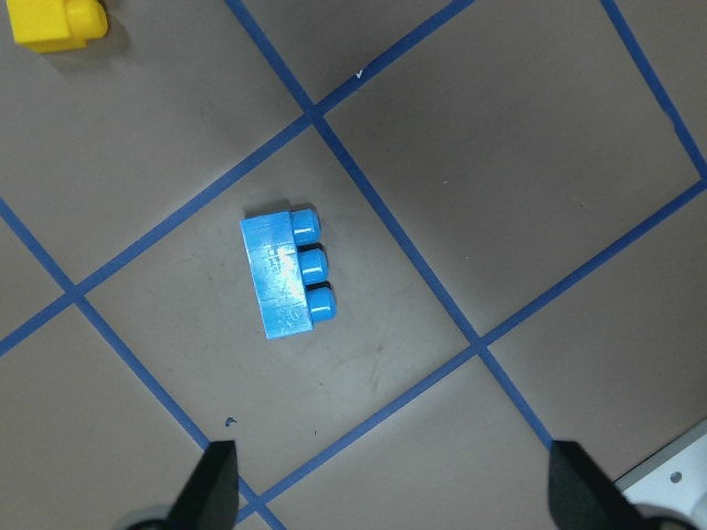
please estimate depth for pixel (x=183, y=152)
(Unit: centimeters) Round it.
40

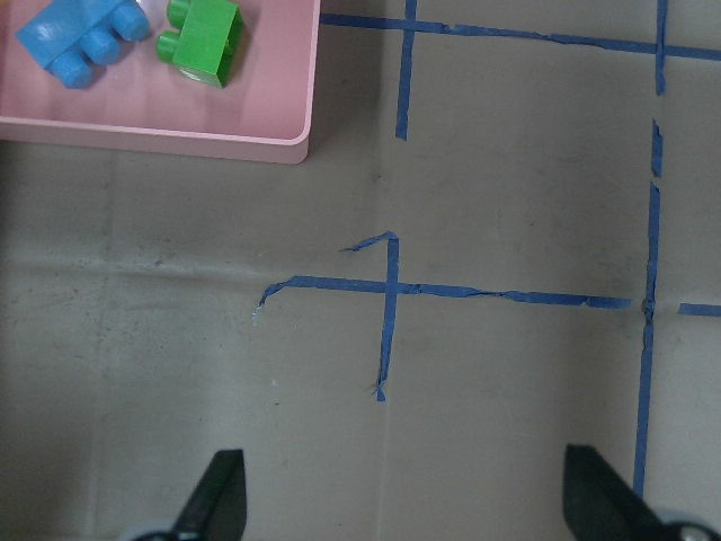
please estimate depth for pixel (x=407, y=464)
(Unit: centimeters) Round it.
47

